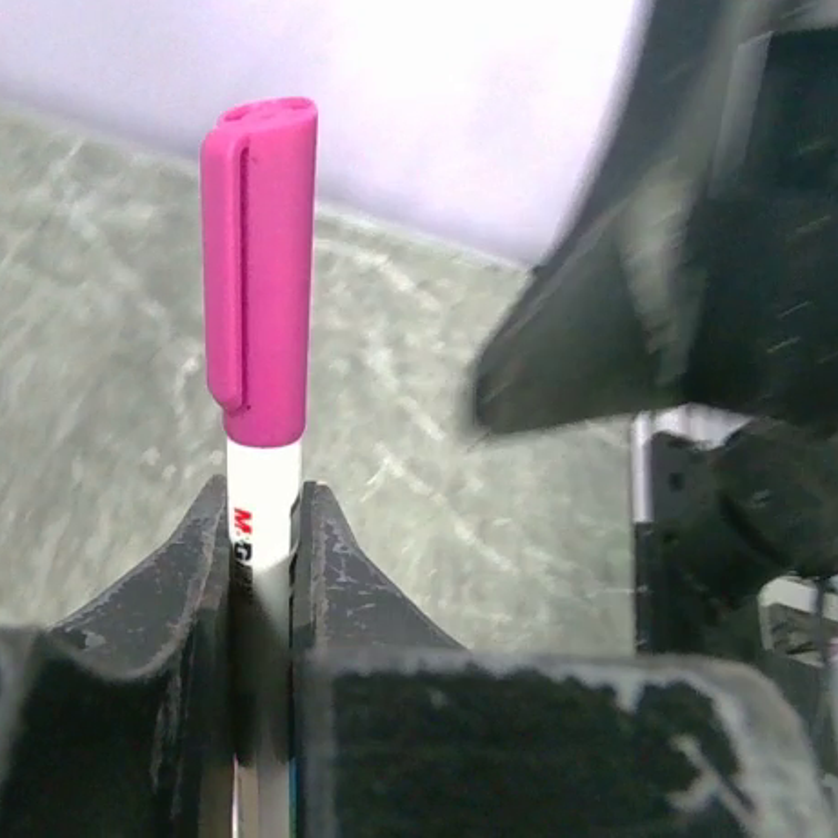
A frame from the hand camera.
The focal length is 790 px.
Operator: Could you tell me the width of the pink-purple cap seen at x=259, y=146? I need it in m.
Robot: 0.012m
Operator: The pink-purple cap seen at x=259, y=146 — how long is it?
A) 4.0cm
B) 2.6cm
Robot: A) 4.0cm
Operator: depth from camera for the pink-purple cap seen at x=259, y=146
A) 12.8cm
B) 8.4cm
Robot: B) 8.4cm
